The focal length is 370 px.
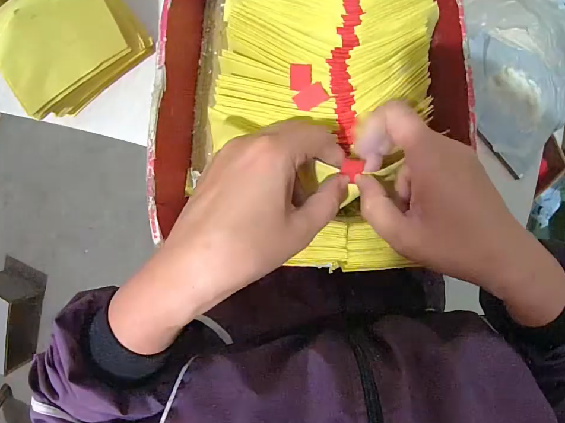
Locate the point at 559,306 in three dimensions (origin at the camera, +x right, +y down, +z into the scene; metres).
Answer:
(0.198, 0.061, 0.198)

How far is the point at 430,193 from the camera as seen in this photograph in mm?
198

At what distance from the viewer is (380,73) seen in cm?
26.9

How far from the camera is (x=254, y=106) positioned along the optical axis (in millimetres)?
270

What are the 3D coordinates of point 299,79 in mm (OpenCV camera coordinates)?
(12, -102, 267)

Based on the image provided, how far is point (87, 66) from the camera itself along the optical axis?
1.065 feet

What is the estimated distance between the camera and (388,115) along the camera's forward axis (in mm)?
204

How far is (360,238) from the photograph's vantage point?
0.874ft

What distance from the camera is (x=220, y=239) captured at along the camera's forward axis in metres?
0.188

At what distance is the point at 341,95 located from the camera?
271 millimetres

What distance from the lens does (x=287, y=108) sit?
270 mm

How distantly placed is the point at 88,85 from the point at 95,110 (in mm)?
49

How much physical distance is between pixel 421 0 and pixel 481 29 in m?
0.200

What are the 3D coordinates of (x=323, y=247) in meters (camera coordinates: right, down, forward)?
(0.030, 0.026, 0.267)
